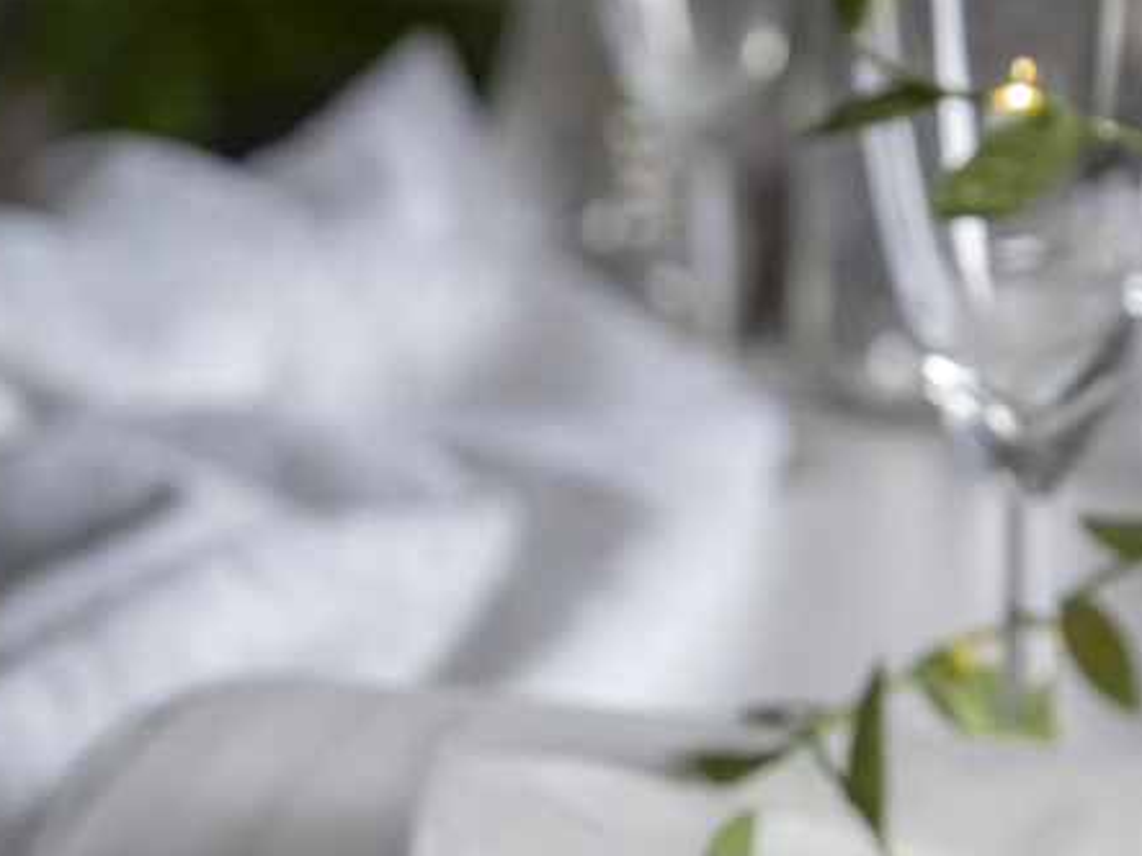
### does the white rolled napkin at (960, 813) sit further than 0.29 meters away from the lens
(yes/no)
Yes.

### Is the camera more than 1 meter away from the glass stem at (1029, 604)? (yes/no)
No.

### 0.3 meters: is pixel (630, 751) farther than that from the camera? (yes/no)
Yes.

